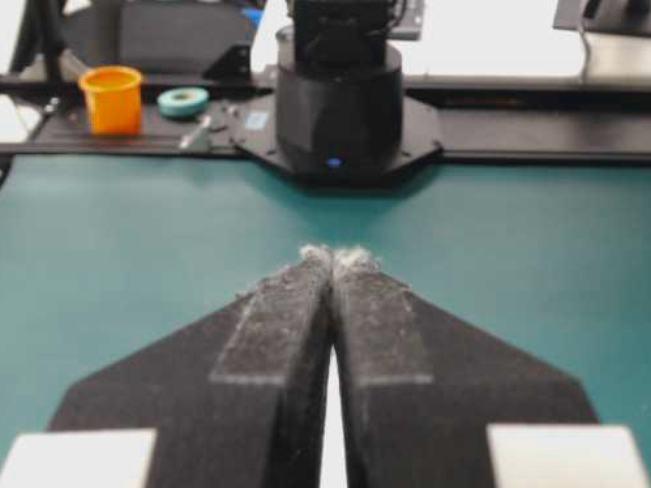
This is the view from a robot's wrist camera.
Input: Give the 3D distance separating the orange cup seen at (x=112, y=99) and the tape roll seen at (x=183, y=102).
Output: 3.2 inches.
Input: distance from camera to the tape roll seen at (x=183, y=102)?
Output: 36.4 inches.
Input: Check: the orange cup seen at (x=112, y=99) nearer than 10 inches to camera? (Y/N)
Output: N.
